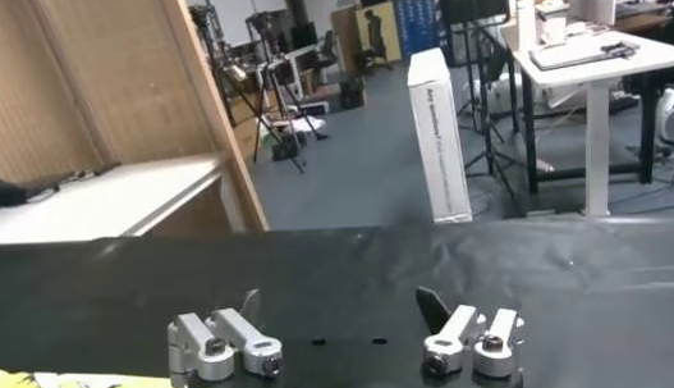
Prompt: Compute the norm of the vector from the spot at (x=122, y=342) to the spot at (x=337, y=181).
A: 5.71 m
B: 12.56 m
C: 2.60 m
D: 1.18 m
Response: C

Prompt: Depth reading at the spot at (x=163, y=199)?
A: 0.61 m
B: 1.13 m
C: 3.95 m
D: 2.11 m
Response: B

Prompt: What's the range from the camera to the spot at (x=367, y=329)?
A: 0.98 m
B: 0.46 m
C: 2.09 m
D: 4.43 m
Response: B

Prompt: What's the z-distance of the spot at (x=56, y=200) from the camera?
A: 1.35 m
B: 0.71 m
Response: A

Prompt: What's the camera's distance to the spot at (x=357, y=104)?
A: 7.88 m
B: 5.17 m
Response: B

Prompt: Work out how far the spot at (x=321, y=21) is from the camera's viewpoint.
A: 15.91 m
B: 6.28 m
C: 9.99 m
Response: B

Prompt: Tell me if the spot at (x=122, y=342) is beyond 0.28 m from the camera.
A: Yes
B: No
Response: A

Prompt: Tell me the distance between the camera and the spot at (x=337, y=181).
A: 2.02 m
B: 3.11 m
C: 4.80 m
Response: B

